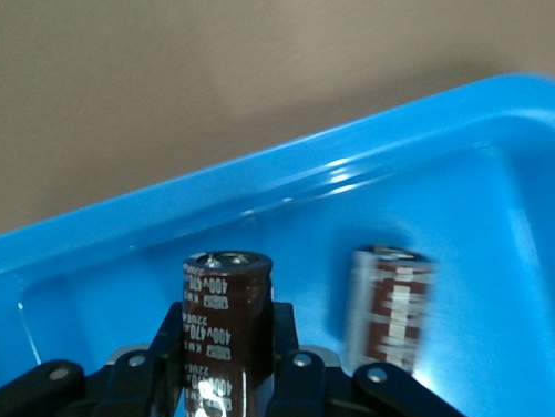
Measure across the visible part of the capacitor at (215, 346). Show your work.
Actual span ≈ 2.8 cm
Endpoints: (183, 346), (271, 346)
Apparent span = 271 - 183 = 88 px
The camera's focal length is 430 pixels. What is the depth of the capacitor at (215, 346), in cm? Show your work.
Depth = focal length × actual span / apparent span = 430 × 2.8 / 88 = 13.7 cm
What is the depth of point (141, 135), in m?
0.180
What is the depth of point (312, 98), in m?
0.176
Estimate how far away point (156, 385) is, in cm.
10.9
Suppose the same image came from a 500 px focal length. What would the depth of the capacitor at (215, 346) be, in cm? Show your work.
Depth = focal length × actual span / apparent span = 500 × 2.8 / 88 = 15.9 cm
